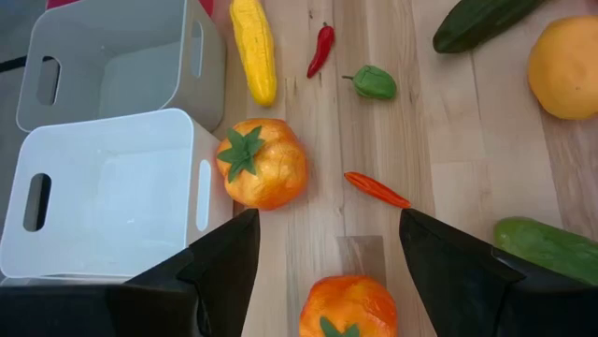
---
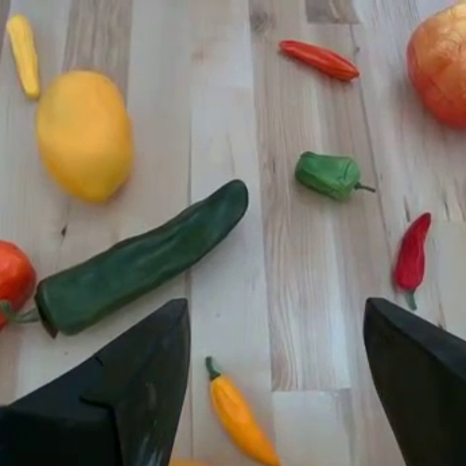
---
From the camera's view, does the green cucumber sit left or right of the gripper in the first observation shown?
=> right
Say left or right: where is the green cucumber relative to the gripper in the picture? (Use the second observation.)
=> left
